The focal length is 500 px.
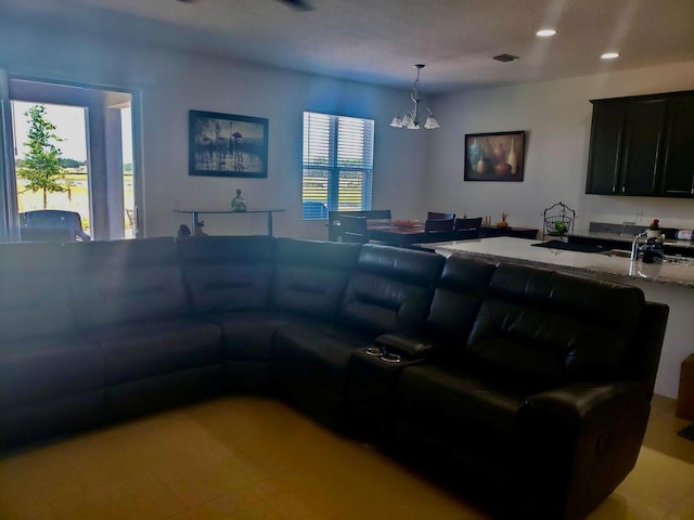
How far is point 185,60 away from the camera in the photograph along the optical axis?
5395 mm

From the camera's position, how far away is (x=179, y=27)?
174 inches

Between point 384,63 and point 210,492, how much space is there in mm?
4762

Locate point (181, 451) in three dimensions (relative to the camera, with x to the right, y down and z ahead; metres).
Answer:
(-0.84, 0.97, 2.56)

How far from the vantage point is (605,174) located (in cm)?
564

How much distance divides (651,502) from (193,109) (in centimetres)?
524

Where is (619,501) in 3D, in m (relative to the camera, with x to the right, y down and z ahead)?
(1.20, 1.07, 2.22)

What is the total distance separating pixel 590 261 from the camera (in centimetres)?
345

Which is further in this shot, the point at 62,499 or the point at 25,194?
the point at 25,194

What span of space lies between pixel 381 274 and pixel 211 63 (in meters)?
3.68

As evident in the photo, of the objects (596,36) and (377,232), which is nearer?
(596,36)

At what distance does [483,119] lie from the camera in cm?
709

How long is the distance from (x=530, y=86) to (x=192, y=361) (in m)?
5.60

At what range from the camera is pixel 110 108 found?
20.7 feet

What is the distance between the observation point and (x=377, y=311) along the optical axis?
3.14 m

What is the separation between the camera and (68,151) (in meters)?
6.11

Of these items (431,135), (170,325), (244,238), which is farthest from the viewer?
(431,135)

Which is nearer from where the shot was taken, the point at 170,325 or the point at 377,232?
the point at 170,325

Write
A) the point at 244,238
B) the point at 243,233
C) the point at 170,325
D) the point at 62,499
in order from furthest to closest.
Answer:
the point at 243,233 → the point at 244,238 → the point at 170,325 → the point at 62,499

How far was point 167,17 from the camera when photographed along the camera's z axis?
4.13m

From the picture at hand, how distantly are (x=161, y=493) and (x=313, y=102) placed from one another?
529 cm

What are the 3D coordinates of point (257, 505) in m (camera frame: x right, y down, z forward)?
(-0.38, 1.04, 2.13)

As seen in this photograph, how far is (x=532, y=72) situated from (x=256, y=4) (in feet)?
11.6
